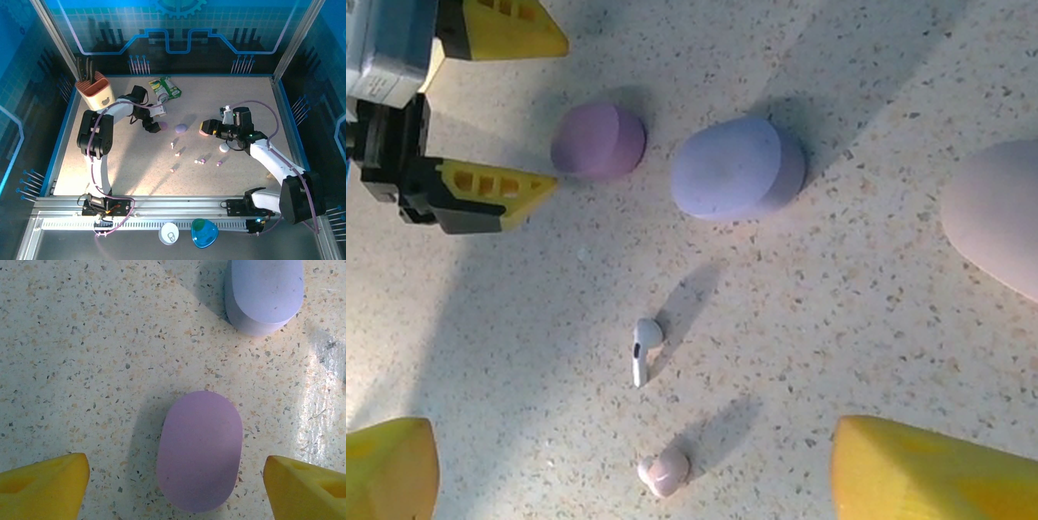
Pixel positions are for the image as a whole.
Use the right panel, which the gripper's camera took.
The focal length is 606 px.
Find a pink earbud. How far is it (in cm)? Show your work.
Pixel: (664, 471)
Edges: (643, 483), (688, 460)
Size in the image = √((688 - 643)² + (483 - 460)²) = 51 px
Physical size ≈ 2.2 cm
Distance = focal length × physical size / size in the image = 606 × 2.2 / 51 = 26.1 cm
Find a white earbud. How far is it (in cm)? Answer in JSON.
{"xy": [643, 348], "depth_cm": 28.9}
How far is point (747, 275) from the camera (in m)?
0.267
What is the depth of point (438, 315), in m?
0.470
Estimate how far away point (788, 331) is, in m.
0.246
